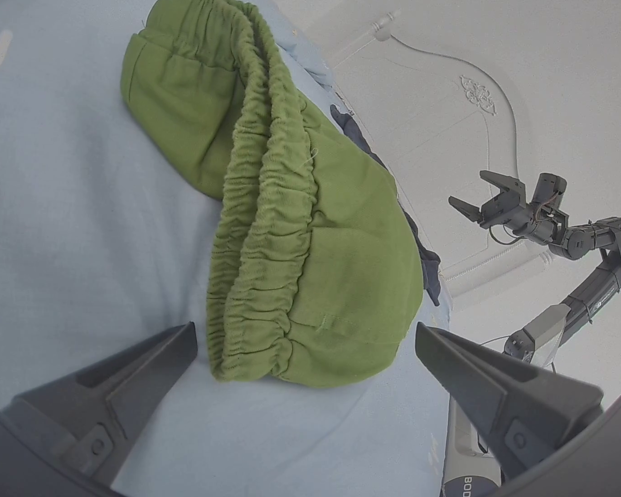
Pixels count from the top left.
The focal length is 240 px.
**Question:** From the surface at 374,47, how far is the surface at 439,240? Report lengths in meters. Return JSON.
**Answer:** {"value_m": 1.039}

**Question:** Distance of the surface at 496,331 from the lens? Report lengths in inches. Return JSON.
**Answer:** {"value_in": 28.3}

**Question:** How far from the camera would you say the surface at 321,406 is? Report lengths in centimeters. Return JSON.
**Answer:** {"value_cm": 12.0}

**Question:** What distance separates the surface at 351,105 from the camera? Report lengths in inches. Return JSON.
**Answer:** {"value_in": 40.9}

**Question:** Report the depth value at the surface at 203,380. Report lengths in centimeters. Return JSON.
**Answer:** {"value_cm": 8.1}

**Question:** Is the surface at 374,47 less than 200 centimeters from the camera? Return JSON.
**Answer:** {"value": true}

